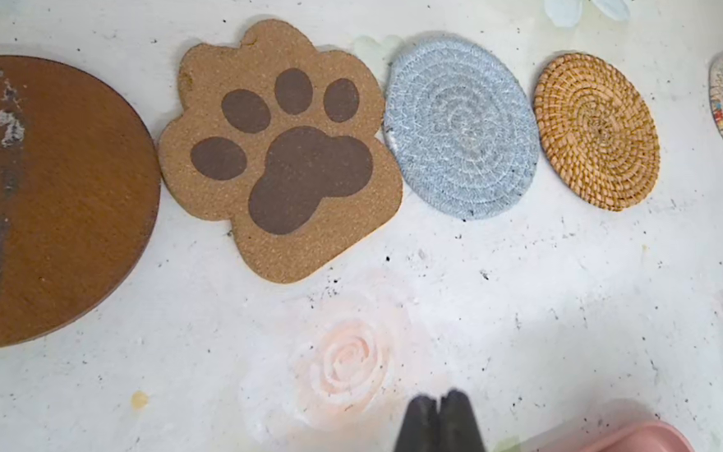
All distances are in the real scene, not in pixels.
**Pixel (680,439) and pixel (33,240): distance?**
~33.7 centimeters.

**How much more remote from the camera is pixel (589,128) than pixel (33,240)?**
~11.5 centimeters.

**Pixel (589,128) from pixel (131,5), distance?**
~28.3 centimeters.

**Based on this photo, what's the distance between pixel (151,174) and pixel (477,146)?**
~17.3 centimeters.

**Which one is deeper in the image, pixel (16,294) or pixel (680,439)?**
Pixel (680,439).

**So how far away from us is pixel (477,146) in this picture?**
~32.3 centimeters.

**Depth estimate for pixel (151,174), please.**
~26.0 centimeters.

